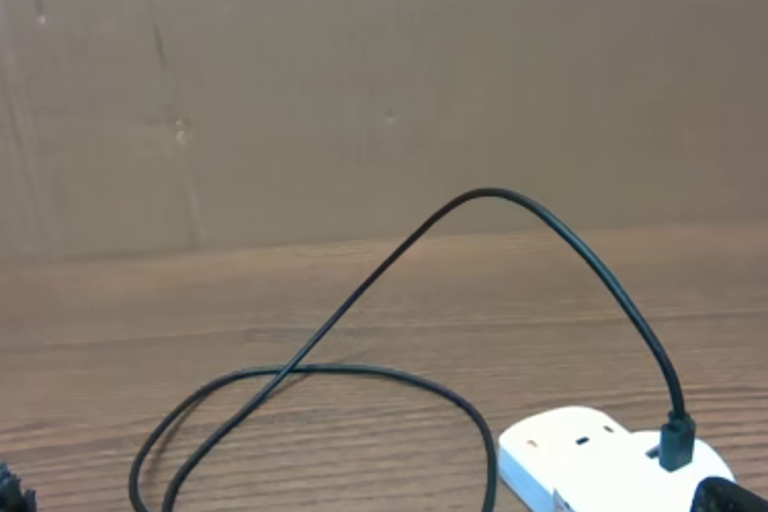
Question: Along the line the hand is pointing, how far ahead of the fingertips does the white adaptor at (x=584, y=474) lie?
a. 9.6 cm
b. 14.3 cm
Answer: b

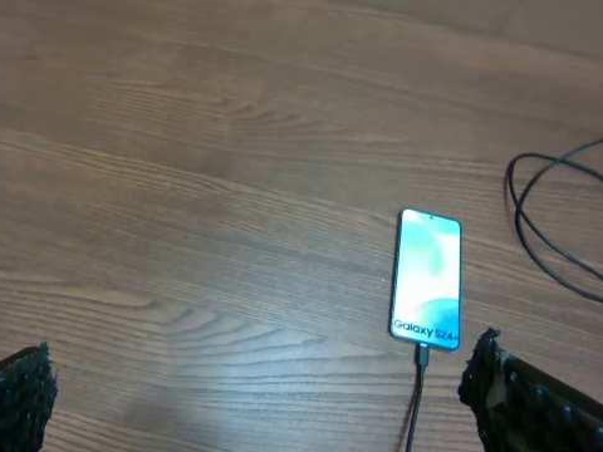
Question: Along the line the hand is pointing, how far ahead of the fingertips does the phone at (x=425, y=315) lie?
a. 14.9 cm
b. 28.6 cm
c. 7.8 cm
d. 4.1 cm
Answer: b

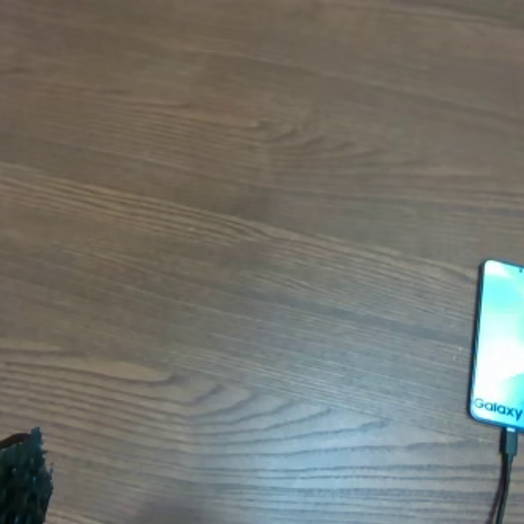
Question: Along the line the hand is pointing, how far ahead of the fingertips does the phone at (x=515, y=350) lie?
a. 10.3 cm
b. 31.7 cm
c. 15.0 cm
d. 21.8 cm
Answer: b

